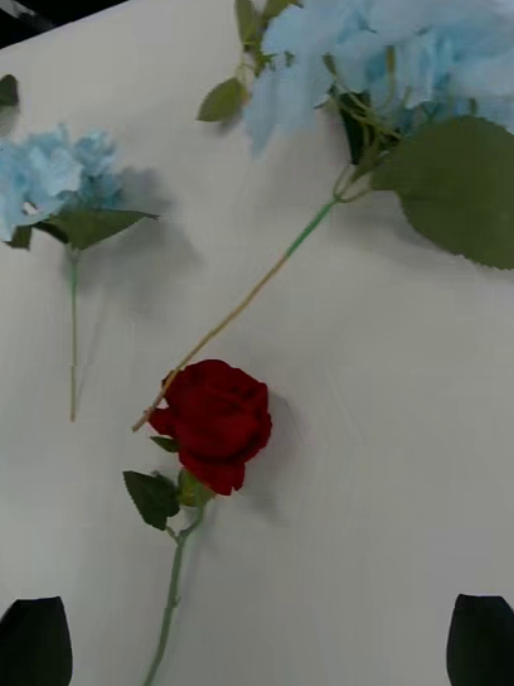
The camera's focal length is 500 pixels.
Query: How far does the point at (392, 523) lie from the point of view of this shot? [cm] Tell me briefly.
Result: Looks like 30.1 cm.
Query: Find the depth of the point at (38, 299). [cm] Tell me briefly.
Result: Maybe 58.6 cm.
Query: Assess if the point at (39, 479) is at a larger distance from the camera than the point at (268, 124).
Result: yep
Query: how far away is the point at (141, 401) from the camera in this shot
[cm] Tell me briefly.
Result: 45.1 cm or so.
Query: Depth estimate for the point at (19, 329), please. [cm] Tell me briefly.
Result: Depth: 60.6 cm.
